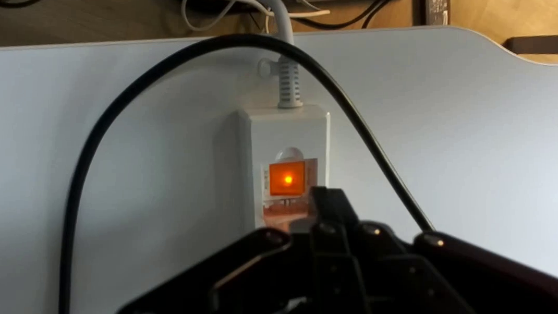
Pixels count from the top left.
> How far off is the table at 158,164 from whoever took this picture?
0.240 m
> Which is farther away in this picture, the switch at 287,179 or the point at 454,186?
the point at 454,186
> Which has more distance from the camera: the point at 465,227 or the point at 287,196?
the point at 465,227
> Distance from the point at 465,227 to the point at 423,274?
0.235 m
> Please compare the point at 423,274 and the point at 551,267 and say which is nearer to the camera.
the point at 423,274
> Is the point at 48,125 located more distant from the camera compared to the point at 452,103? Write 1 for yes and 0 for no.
0
